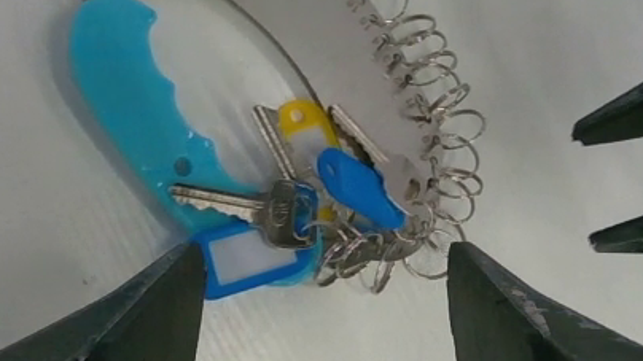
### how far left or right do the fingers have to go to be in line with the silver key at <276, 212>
1.6 cm left.

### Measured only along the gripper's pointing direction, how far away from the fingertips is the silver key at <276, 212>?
Something like 4.3 cm.

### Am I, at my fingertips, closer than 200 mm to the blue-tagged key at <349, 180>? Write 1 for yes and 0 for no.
1

